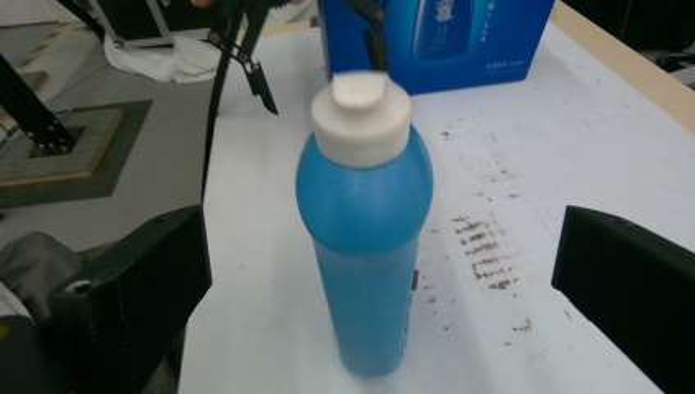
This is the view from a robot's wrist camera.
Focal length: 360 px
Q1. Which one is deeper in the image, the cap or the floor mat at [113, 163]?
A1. The floor mat

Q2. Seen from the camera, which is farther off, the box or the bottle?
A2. The box

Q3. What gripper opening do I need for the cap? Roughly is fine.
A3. 3 cm

